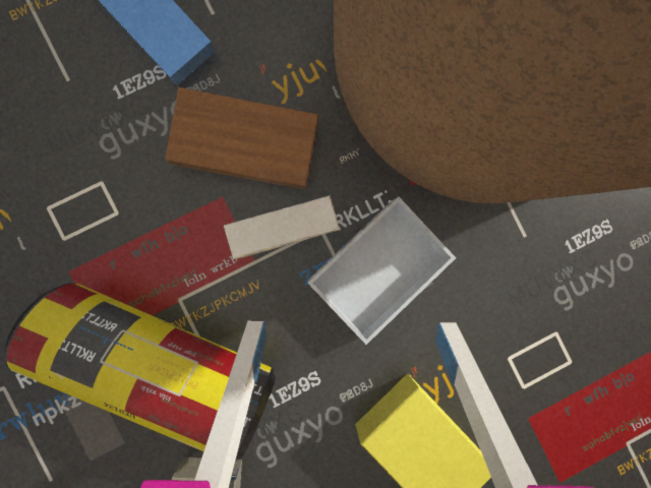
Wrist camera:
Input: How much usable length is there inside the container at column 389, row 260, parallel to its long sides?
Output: about 2.9 in
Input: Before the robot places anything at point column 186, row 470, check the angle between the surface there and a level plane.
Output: about 90 deg
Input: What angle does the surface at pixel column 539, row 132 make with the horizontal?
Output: about 87 deg
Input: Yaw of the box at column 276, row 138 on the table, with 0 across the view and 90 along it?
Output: about 10 deg
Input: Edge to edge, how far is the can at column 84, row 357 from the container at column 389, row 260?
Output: about 2.0 in
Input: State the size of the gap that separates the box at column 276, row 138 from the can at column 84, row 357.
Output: about 3.5 in
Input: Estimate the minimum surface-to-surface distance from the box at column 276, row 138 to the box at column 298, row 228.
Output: about 0.4 in
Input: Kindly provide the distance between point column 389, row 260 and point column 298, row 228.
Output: about 2.7 in
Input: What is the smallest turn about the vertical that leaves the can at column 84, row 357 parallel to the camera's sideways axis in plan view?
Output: about 24 deg
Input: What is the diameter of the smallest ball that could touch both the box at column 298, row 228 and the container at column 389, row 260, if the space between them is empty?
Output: about 0.4 in
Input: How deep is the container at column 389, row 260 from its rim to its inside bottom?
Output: about 0.6 in
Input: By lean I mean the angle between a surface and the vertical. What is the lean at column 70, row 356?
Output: about 84 deg
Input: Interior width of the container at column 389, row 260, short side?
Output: about 1.9 in
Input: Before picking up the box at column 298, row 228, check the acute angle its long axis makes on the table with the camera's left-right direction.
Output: about 16 deg
